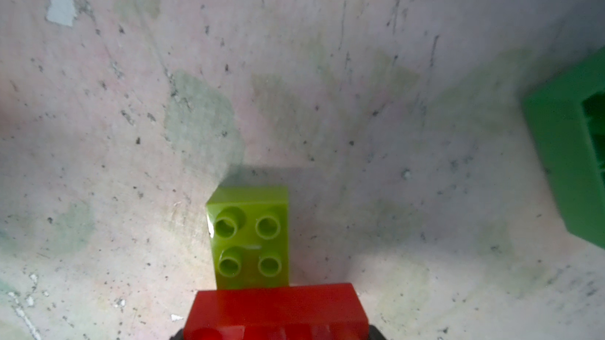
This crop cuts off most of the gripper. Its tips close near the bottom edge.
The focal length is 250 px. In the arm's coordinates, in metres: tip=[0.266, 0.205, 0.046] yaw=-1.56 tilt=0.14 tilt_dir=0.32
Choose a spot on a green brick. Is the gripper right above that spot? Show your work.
Green brick: pixel (246, 211)
Going straight down, the gripper lands at: (272, 336)
Offset right in the image ≈ -0.010 m
Offset up in the image ≈ 0.046 m
Image right, in the arm's axes = (cos(yaw), sin(yaw)) = (cos(-1.56), sin(-1.56)) = (0.011, -1.000)
Image up, in the arm's axes = (-sin(yaw), cos(yaw)) = (1.000, 0.011)
Move = offset right × image right + offset up × image up = -0.010 × (0.011, -1.000) + 0.046 × (1.000, 0.011) = (0.046, 0.011) m
New position = tip + move = (0.266, 0.205) + (0.046, 0.011) = (0.312, 0.216) m
Distance to move = √(0.046² + 0.011²) = 0.047 m
Lined up (within 0.02 m)? 0.047 ≥ 0.02, so no
